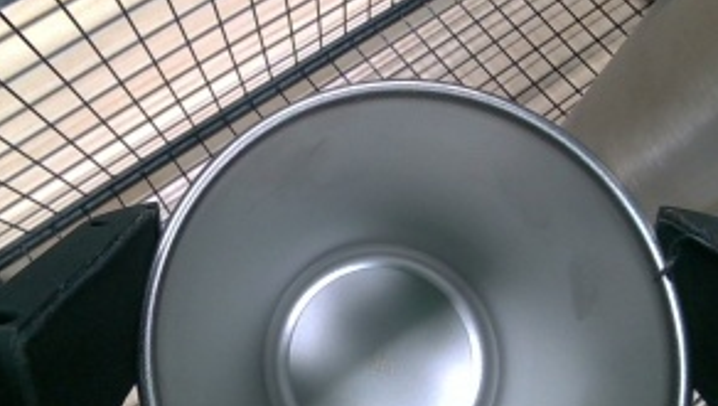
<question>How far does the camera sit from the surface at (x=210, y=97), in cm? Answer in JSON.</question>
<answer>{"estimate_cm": 23.0}</answer>
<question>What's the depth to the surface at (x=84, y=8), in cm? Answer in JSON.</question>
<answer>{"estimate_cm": 24.4}</answer>
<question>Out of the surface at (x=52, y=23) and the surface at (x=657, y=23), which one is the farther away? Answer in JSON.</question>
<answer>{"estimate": "surface at (x=52, y=23)"}</answer>
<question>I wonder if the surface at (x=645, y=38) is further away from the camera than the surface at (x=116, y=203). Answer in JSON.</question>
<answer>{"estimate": false}</answer>
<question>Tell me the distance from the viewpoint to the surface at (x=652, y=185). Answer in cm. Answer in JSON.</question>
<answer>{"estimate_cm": 13.6}</answer>
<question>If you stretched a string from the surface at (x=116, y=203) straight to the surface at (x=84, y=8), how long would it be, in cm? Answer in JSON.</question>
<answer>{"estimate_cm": 9.8}</answer>
